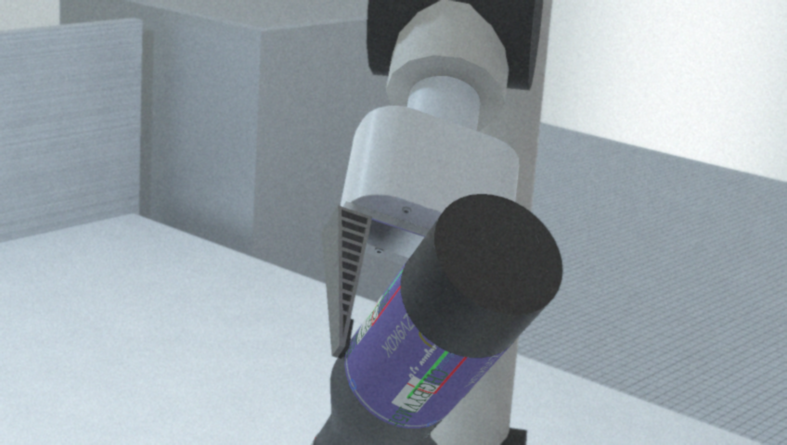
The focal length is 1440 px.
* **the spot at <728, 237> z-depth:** 4.88 m
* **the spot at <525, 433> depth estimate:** 1.17 m
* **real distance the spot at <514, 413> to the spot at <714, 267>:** 3.12 m
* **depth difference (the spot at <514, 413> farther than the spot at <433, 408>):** 0.89 m
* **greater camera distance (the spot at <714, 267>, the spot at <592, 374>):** The spot at <714, 267>
